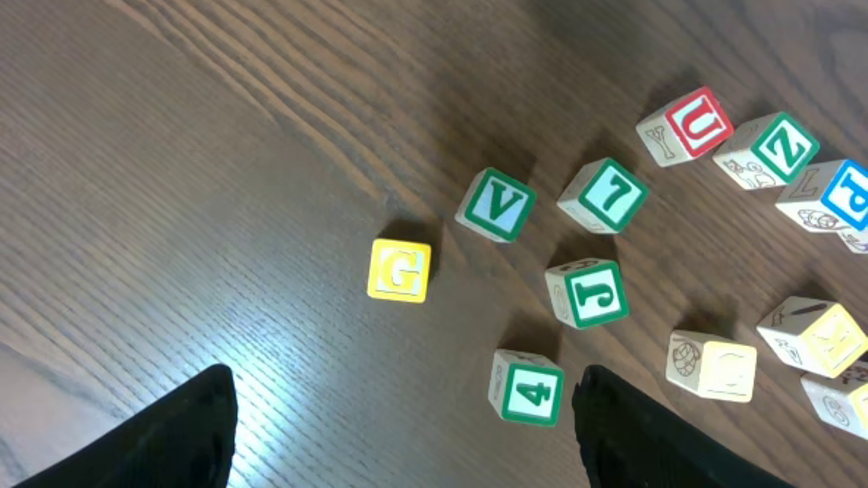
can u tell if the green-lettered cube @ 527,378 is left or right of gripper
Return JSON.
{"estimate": "right"}
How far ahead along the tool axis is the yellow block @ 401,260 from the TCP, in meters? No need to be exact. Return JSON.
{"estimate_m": 0.14}
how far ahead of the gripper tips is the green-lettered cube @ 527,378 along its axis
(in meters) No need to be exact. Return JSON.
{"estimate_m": 0.12}
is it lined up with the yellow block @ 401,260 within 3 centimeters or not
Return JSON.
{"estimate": false}
